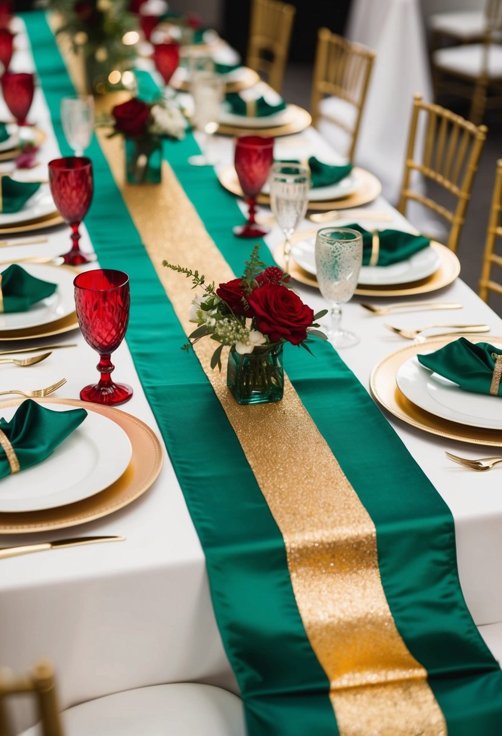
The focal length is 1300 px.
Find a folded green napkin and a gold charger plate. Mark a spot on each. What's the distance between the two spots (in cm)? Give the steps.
Folded green napkin: at (391, 245), depth ≈ 227.9 cm
Gold charger plate: at (389, 290), depth ≈ 219.2 cm
Gap across the image ≈ 8.6 cm
Depth gap = 227.9 - 219.2 = 8.7 cm
Total distance = √(gap across the image² + depth gap²) = √(8.6² + 8.7²) = 12.2 cm
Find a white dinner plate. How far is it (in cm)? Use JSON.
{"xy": [376, 272], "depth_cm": 222.8}
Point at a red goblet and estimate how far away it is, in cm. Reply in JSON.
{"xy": [103, 327], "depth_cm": 182.0}
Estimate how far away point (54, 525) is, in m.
1.635
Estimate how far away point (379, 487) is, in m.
1.742
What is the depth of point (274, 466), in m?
1.776
